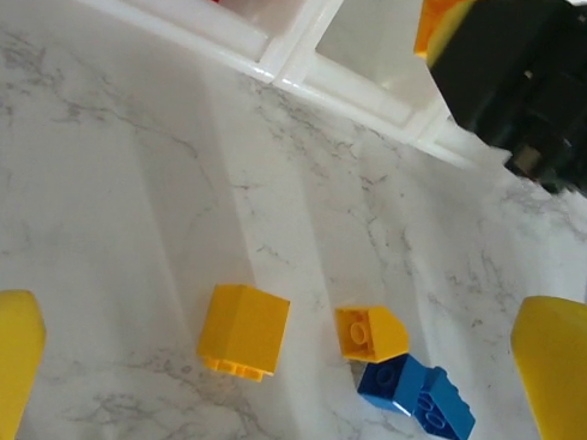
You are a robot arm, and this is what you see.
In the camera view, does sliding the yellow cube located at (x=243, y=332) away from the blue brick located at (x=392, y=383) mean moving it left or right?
Left
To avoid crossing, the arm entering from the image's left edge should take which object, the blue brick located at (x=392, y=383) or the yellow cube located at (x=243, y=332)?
The yellow cube
